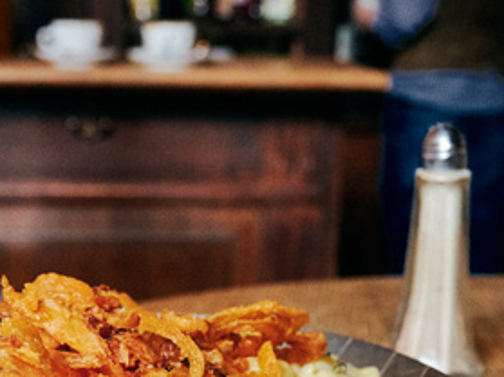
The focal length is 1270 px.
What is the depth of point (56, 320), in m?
0.455
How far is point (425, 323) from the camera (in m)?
0.628
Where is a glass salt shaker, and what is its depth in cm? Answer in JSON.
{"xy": [439, 260], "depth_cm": 62.5}
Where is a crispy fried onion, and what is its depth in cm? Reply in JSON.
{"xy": [129, 372], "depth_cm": 44.5}
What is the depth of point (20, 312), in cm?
46.0
